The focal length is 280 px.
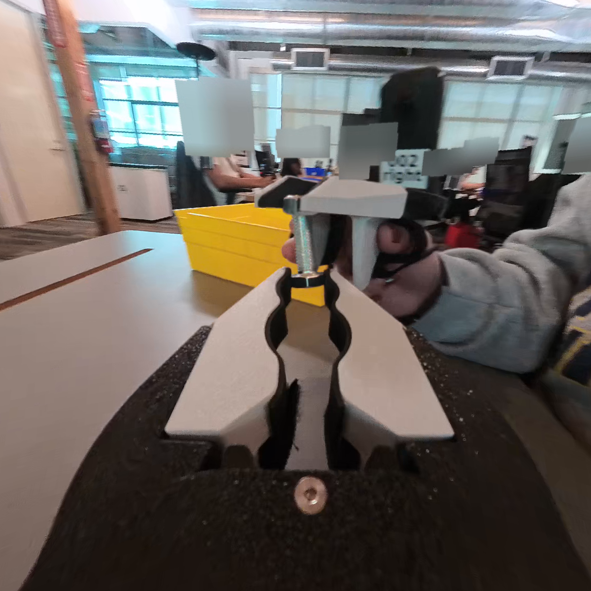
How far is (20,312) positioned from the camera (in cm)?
35.0

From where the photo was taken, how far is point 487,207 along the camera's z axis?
239.7cm

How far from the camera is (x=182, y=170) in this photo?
2.055m

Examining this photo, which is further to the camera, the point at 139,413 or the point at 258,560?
the point at 139,413

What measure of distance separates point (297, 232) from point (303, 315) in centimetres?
25.1

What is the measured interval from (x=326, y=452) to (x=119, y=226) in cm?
399.8

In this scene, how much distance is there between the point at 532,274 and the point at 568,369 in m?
0.093

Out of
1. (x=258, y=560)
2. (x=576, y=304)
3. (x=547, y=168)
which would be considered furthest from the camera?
(x=547, y=168)

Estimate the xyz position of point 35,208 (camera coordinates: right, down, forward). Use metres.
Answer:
(-3.399, -1.138, 3.857)

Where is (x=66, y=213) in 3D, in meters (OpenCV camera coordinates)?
(-3.368, -1.206, 4.326)

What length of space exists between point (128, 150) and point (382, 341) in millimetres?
6163

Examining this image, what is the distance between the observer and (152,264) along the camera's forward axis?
0.535 m

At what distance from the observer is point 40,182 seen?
3.921 metres

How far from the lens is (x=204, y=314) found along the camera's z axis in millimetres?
363

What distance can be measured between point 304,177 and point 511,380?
11.859ft

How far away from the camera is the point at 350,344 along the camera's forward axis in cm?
8.7

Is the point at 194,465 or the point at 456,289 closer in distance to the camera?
the point at 194,465

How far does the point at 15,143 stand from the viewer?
357.2cm

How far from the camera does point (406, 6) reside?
11.893ft

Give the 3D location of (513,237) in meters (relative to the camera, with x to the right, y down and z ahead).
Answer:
(0.264, -0.070, 0.329)

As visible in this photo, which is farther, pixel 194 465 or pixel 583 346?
pixel 583 346

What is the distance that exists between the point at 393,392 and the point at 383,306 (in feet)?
0.557

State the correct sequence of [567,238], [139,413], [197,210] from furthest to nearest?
[197,210], [567,238], [139,413]
